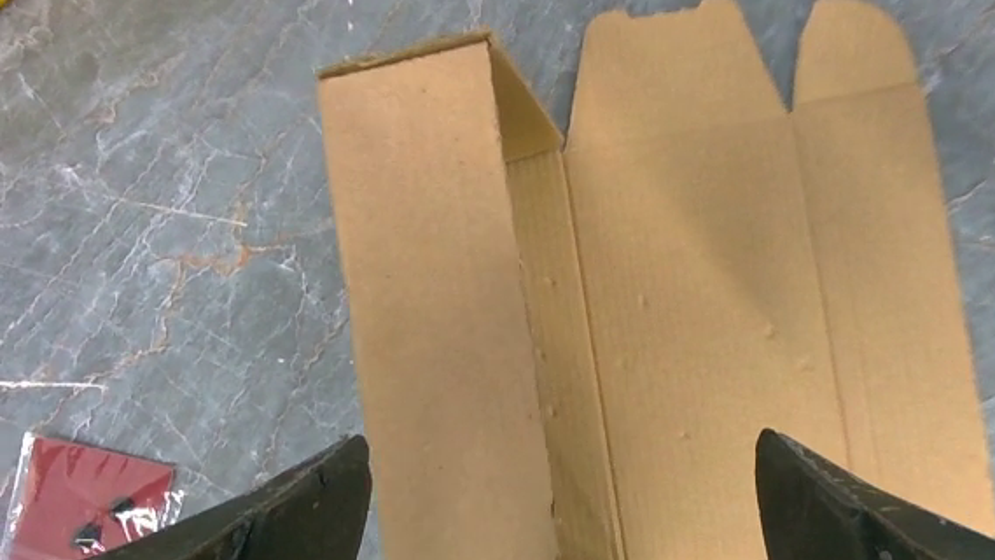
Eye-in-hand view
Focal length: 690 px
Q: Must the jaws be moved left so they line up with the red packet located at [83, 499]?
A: yes
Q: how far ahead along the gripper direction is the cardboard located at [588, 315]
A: About 10.7 centimeters along the axis.
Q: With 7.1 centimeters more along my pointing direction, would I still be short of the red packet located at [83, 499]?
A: no
